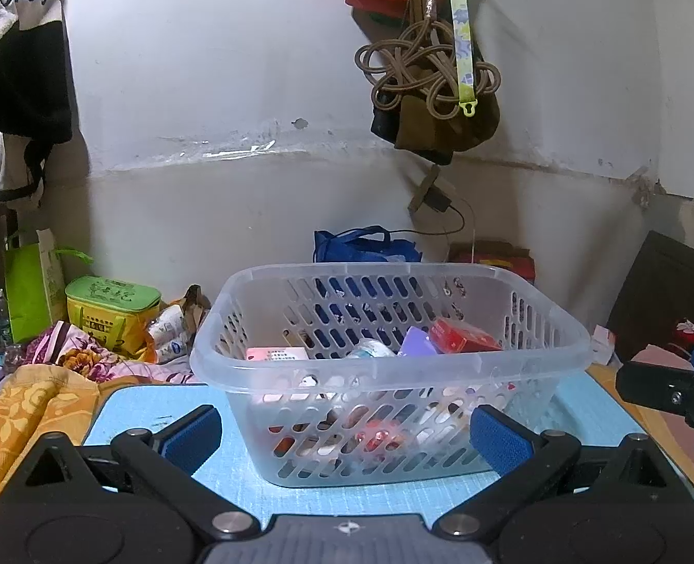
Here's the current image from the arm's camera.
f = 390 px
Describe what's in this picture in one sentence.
A gripper faces a translucent plastic basket holding assorted small items on a light blue surface, with bags, cloths and a coiled brown cord against a worn wall behind it.

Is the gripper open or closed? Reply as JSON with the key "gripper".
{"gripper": "open"}

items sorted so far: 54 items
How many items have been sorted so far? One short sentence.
54 items have been sorted so far.

Tell me how far it is between the light blue mat at column 294, row 497 and the green box at column 113, row 306. Answer in cm.
The distance is about 85.2 cm.

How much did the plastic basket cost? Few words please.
Can't tell from a photo.

Please tell me the depth of the red box at column 464, row 338 as seen from the camera. Answer in cm.
About 33.3 cm.

